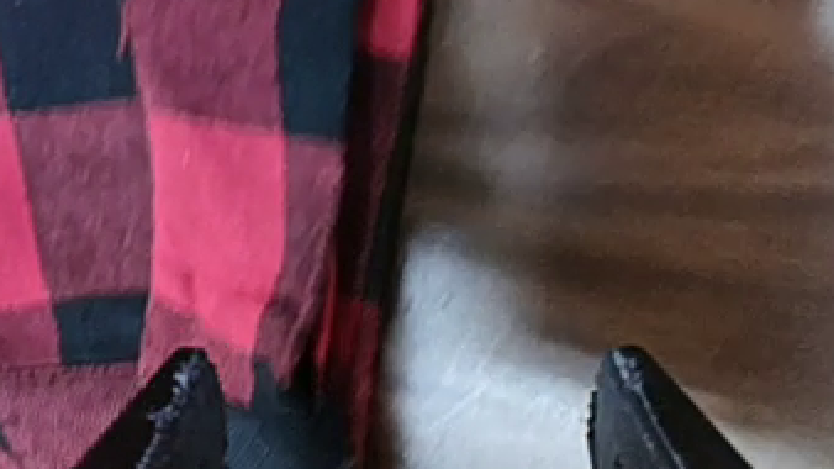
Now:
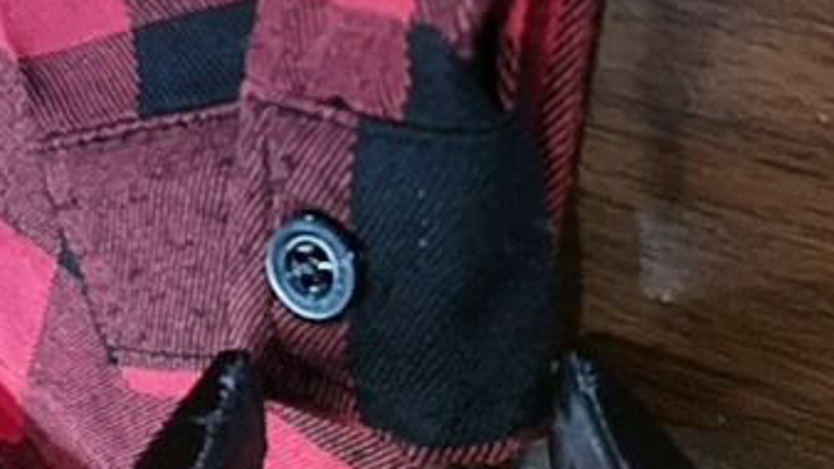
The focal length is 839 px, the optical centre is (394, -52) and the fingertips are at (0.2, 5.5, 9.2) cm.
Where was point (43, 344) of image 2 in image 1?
out of view
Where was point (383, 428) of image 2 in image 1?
out of view
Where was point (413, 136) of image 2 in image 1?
[258, 417]
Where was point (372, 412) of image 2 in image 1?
out of view
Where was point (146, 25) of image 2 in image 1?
[62, 298]
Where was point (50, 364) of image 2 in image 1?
out of view
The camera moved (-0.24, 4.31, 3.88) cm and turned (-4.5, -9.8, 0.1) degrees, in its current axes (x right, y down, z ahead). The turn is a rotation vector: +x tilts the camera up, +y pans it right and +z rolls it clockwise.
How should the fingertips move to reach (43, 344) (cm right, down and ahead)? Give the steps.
Same point in image 1: out of view, so can't triangulate
Depth: about 13.9 cm
Right of the camera: about -6.8 cm
Down from the camera: about 7.6 cm
Offset = (right, down, depth) - fingertips = (-6.8, 7.6, 13.9) - (0.2, 5.5, 9.2) = (-7.0, 2.1, 4.7) cm
If I closed now, would that point be between the fingertips? no
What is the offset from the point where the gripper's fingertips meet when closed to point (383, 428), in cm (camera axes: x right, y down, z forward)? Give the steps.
Same point in image 1: out of view, so can't triangulate
Depth: about 8.9 cm
Right of the camera: about -0.1 cm
Down from the camera: about 5.7 cm
Offset = (right, down, depth) - fingertips = (-0.1, 5.7, 8.9) - (0.2, 5.5, 9.2) = (-0.3, 0.2, -0.3) cm
If I closed now, would that point be between the fingertips? yes
